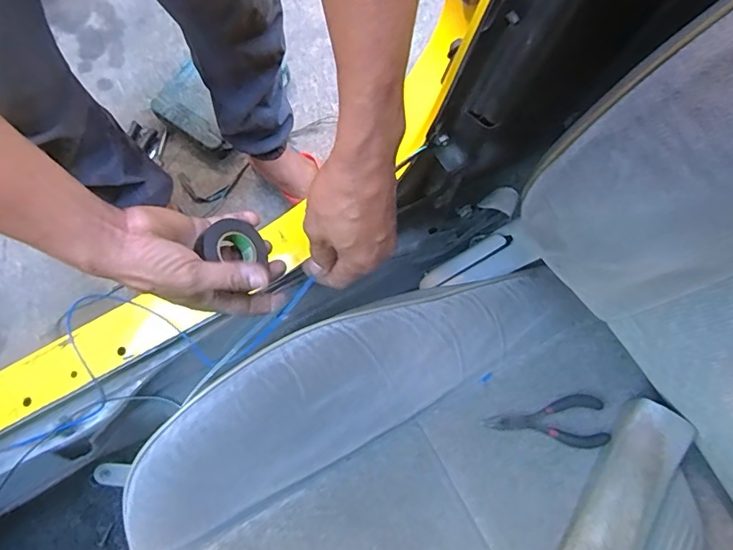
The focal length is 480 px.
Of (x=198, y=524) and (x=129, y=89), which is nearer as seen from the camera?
(x=198, y=524)

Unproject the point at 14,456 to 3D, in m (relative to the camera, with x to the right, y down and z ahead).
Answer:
(-0.408, 0.210, 0.560)

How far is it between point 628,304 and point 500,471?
182mm

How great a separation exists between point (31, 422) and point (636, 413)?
651 millimetres

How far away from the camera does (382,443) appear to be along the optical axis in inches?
16.79

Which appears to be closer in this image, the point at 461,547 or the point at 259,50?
the point at 461,547

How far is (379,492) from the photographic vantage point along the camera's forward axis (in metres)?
0.407

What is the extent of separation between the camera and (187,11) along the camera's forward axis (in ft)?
1.802

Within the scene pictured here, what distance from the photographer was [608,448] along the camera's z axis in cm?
43.9

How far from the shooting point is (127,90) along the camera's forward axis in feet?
3.256

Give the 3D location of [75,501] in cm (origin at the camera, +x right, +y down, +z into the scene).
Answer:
(-37.8, 29.4, 62.8)

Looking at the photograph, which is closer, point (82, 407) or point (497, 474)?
point (497, 474)

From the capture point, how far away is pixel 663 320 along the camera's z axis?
38.1cm

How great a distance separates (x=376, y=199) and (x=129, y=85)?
2.861 ft

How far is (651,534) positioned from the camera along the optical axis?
40.2cm

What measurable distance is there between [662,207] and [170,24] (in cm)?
105.2

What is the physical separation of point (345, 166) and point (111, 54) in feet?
3.044

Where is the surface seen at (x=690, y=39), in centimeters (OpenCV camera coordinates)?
(16.1, -11.7, 24.0)

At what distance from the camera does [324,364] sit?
15.63 inches

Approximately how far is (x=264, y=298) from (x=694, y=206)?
0.348 m

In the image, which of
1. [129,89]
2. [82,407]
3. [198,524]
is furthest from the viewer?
[129,89]

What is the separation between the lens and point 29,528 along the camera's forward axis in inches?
24.45

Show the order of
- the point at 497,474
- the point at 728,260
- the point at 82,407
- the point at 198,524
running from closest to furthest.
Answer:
the point at 728,260, the point at 198,524, the point at 497,474, the point at 82,407
